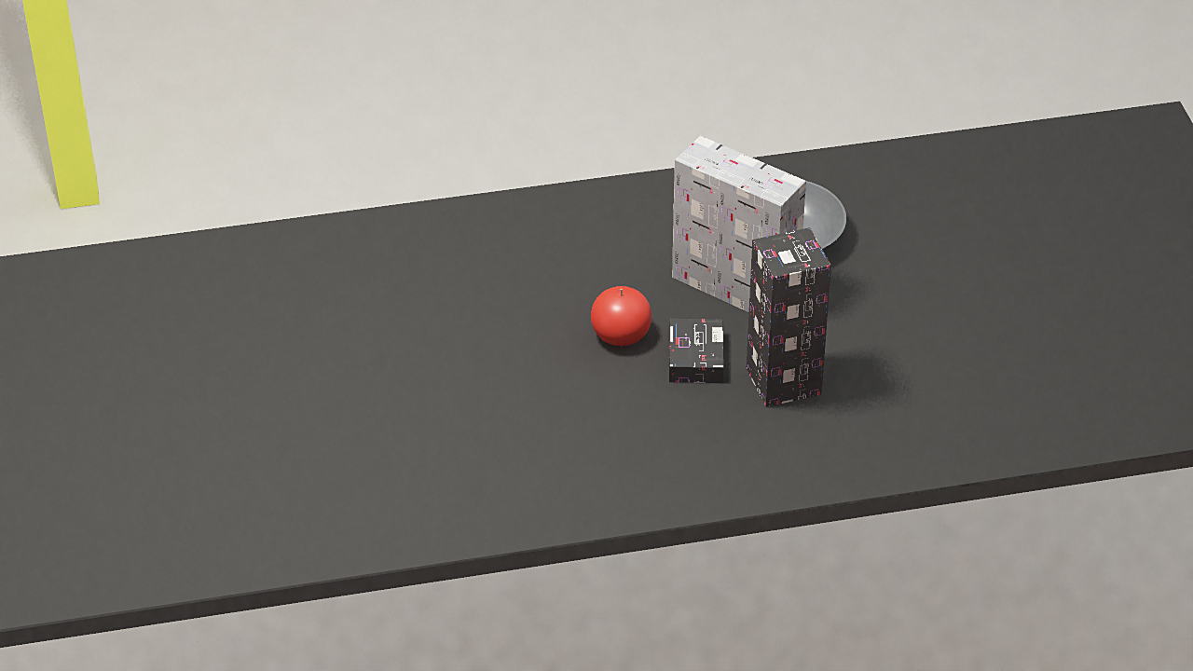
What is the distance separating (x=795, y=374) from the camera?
3.21 meters

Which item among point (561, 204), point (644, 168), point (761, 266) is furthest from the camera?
point (644, 168)

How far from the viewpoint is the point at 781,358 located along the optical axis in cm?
318.4

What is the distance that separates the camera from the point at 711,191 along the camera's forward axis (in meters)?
3.27

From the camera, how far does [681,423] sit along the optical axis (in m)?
3.21

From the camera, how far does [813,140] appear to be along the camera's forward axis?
195.42 inches

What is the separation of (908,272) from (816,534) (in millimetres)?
933

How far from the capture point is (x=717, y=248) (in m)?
3.32

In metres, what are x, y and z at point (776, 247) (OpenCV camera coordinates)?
(0.208, -0.102, 3.128)

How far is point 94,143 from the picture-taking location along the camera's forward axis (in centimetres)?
496.3

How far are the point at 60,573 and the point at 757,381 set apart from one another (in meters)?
0.85

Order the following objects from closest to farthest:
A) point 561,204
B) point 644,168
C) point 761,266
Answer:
point 761,266 → point 561,204 → point 644,168

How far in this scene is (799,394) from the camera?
3236 mm

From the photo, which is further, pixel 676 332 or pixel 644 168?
pixel 644 168

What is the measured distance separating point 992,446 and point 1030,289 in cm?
28.5

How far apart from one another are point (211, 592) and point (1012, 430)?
3.135 feet

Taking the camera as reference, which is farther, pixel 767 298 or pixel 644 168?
pixel 644 168

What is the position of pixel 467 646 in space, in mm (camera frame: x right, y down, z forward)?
(-195, 469, 4090)

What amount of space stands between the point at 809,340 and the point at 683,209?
0.833ft

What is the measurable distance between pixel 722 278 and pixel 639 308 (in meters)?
0.13

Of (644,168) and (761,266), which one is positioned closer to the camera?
(761,266)

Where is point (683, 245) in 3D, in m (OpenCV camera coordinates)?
(0.108, -0.111, 3.353)

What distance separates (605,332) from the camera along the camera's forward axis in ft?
10.75
